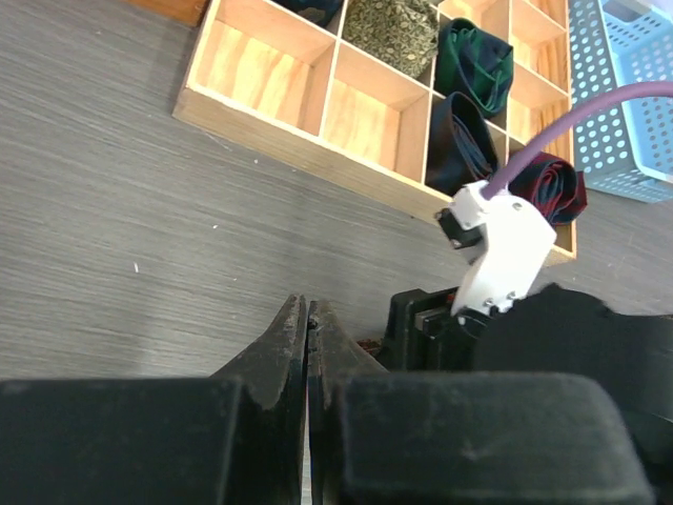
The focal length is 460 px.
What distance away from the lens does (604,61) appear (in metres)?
0.598

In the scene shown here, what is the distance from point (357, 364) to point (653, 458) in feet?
0.412

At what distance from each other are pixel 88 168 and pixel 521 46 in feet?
1.884

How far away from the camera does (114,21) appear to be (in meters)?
0.357

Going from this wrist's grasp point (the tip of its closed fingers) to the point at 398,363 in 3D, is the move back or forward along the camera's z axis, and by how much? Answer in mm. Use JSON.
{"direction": "forward", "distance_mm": 128}

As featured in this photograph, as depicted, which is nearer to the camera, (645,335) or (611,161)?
(645,335)

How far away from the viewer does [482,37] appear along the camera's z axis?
1.620 ft

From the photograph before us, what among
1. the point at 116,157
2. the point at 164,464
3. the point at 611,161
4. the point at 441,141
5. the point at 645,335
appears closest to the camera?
the point at 164,464

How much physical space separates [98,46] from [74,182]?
0.116m

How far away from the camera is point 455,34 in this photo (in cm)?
47.9

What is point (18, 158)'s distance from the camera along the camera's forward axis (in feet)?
0.987

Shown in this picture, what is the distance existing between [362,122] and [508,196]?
0.233m

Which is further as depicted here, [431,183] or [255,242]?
[431,183]

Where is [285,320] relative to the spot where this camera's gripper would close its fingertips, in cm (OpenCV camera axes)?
(-0.4, 0.0, -2.7)

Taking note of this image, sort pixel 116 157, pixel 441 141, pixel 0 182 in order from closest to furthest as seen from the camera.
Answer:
pixel 0 182 < pixel 116 157 < pixel 441 141

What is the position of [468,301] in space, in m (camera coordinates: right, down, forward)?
(0.073, 0.027, 0.256)

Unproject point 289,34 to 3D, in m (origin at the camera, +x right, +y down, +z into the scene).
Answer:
(-0.043, -0.197, 0.408)

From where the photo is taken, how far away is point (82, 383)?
0.111 ft

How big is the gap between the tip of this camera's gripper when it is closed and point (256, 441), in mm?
102

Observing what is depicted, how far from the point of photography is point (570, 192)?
0.502 metres

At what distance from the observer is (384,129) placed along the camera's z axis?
0.473 m

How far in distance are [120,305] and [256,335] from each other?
0.104 meters

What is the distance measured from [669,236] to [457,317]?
0.664m

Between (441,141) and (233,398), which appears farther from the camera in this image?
(441,141)

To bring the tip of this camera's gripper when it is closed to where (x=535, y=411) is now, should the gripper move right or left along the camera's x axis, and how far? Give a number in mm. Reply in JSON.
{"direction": "right", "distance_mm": 25}

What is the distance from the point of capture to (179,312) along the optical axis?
33.3cm

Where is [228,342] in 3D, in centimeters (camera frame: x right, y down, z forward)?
(-8.4, 6.9, 34.6)
